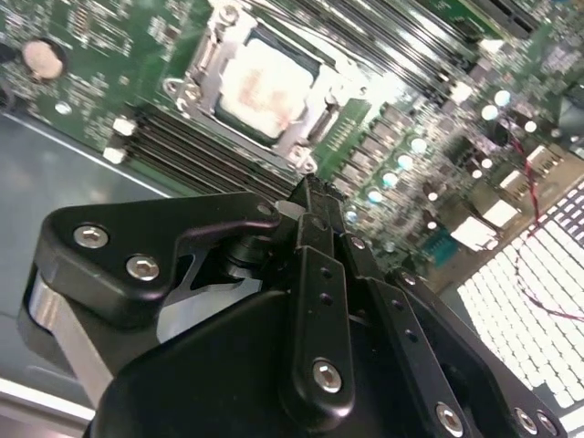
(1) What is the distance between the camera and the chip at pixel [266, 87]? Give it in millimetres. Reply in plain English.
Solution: From the viewpoint of this photo, the chip at pixel [266, 87] is 197 mm away.
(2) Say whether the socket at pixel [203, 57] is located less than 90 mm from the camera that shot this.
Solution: No
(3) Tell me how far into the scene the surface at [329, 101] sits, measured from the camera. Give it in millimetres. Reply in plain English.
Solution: From the viewpoint of this photo, the surface at [329, 101] is 205 mm away.
